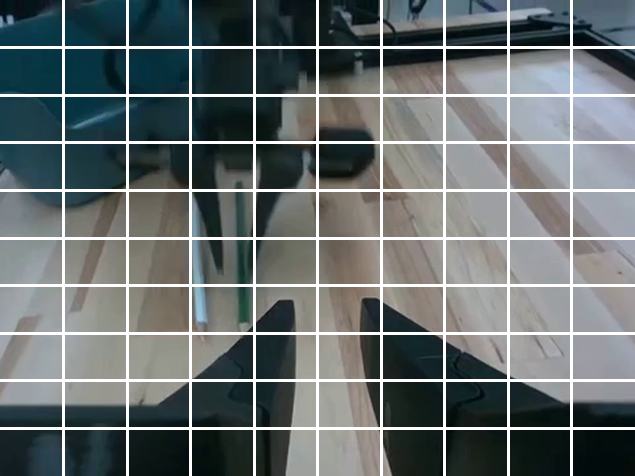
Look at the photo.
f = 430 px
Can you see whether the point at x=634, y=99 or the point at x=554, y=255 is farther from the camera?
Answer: The point at x=634, y=99 is further.
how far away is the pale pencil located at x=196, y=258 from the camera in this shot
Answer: The camera is 32.9 centimeters from the pale pencil located at x=196, y=258.
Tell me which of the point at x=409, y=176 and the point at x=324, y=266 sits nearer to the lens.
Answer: Pretty sure it's the point at x=324, y=266.
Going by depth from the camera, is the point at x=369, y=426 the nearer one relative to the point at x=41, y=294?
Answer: yes
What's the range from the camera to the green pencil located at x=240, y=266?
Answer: 32.4 centimeters.
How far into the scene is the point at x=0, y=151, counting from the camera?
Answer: 33.6 centimeters or so.
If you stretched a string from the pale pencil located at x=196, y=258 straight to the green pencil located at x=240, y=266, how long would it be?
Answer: Somewhere around 3.6 centimeters.
